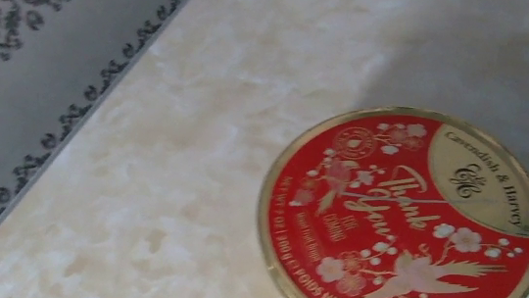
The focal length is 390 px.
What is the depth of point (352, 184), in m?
0.150
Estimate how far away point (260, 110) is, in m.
0.237
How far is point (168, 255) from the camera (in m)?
0.200
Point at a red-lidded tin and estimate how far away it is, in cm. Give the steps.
Position in the image: (401, 219)
Edge pixels: (274, 278), (526, 174)
Size in pixels = sqrt((526 - 274)^2 + (278 - 174)^2) = 273 px
Physical size ≈ 9.6 cm
Distance = focal length * physical size / size in pixels = 390 * 9.6 / 273 = 13.7 cm
